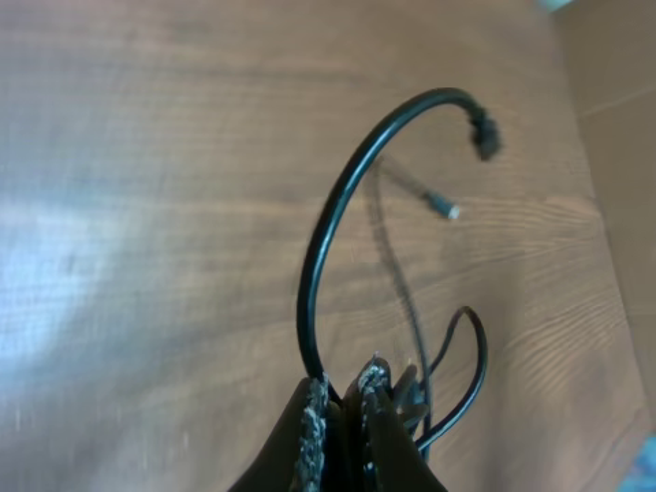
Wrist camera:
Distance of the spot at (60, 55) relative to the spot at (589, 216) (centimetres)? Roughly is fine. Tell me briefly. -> distance from the spot at (589, 216) to the spot at (60, 55) is roughly 79 centimetres
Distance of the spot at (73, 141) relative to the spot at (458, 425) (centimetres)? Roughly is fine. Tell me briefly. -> distance from the spot at (458, 425) to the spot at (73, 141) is roughly 37 centimetres
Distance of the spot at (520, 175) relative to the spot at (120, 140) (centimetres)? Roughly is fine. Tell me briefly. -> distance from the spot at (120, 140) to the spot at (520, 175) is roughly 51 centimetres
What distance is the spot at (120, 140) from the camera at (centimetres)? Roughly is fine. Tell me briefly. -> Seen from the camera, the spot at (120, 140) lies at a depth of 26 centimetres.
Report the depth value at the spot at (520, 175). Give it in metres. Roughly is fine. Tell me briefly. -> From the lens, the spot at (520, 175) is about 0.60 metres away.
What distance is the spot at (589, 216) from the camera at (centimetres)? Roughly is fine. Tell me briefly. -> Seen from the camera, the spot at (589, 216) lies at a depth of 75 centimetres.
